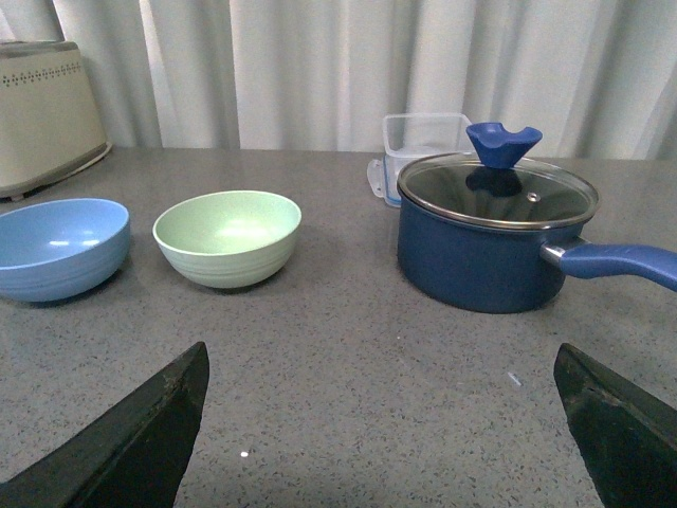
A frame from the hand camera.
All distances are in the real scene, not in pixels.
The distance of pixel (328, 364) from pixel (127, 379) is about 6in.
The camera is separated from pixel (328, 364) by 12in.
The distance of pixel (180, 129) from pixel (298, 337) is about 23in.
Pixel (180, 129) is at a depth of 31in.
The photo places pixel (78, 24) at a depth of 26in.
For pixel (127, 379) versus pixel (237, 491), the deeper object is pixel (127, 379).
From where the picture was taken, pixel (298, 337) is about 13in away.
